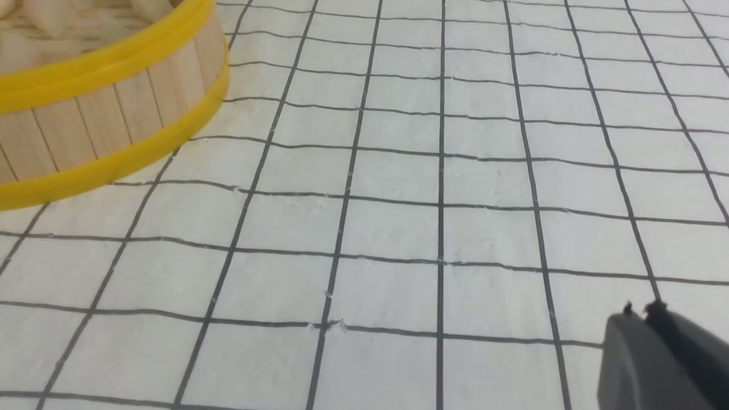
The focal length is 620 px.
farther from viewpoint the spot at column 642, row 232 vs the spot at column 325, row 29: The spot at column 325, row 29.
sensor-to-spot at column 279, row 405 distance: 23 centimeters.
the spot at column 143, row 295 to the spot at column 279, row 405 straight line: 8 centimeters.
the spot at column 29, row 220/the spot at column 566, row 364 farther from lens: The spot at column 29, row 220.
